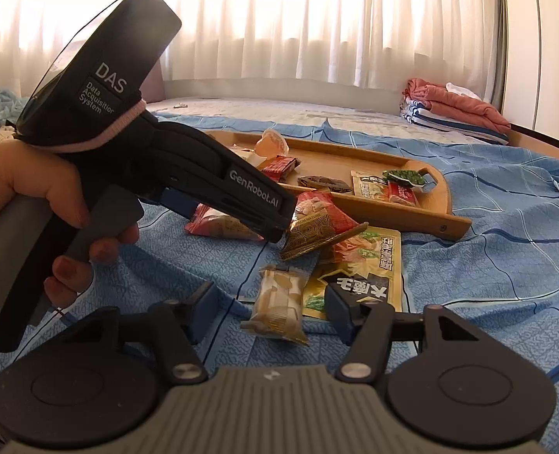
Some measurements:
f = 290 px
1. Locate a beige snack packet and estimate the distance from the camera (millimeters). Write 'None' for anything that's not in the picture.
278,305, 123 mm
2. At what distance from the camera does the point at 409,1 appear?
1198 mm
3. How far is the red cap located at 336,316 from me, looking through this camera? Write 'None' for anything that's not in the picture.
None
